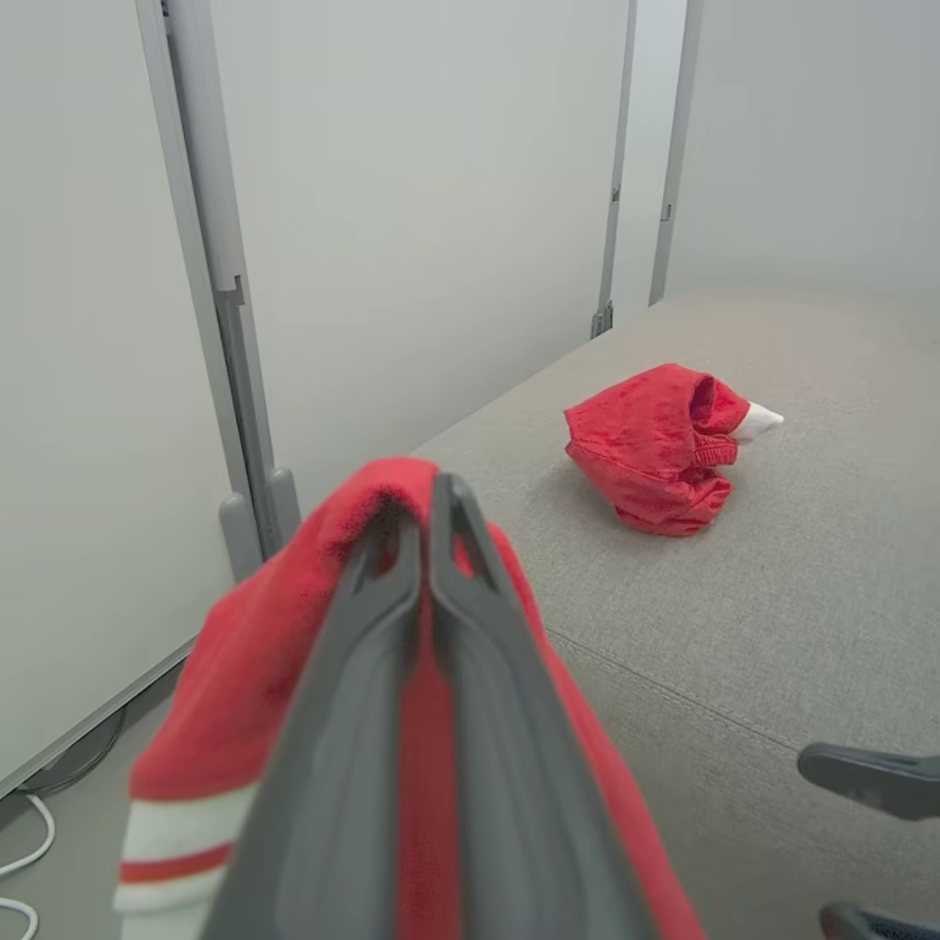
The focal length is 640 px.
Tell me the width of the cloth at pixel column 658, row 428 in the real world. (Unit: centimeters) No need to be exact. around 12 cm
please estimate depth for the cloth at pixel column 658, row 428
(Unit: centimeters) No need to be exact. around 45 cm
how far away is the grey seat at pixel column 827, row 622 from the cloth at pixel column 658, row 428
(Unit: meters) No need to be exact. around 0.17 m
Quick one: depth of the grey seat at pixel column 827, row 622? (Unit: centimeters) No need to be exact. around 41 cm
